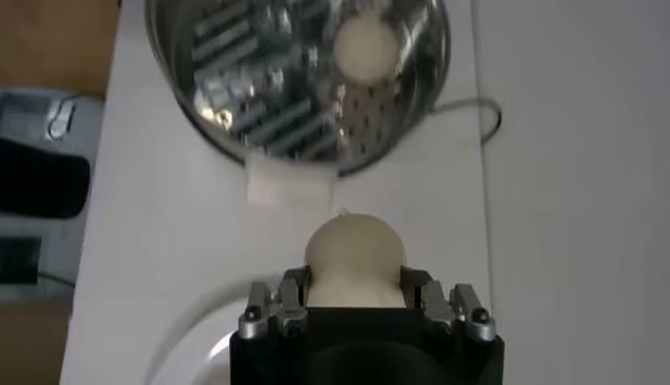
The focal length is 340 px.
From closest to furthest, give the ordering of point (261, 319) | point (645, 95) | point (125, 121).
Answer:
point (261, 319) → point (125, 121) → point (645, 95)

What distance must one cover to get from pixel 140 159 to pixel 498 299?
59.1 cm

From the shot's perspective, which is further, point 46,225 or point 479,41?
point 46,225

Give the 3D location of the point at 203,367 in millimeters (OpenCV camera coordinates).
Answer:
(-178, 228, 447)

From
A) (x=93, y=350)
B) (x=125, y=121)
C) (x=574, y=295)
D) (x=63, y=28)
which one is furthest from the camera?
(x=63, y=28)

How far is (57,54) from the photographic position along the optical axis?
1189 millimetres

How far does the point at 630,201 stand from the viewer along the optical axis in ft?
2.124

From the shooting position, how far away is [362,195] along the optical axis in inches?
21.67

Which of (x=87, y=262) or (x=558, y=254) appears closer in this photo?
(x=87, y=262)

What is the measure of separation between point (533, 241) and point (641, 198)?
0.266m

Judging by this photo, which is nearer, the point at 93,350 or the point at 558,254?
the point at 93,350

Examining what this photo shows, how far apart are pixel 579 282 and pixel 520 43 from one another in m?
0.463

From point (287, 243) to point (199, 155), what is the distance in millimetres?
185

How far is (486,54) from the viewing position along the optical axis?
0.650 m

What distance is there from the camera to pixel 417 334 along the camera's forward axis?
148 mm

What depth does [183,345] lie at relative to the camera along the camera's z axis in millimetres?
450

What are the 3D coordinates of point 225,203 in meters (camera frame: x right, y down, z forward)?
(-0.166, 0.014, 0.503)

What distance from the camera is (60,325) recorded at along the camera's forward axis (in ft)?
3.300

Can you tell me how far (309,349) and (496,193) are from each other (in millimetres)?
541

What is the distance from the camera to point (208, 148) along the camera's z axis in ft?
1.689

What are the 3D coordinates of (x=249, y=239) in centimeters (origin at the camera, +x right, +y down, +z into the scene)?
(-13.0, 6.6, 50.0)

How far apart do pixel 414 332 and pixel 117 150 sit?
0.503m

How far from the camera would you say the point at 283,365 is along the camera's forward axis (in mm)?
129
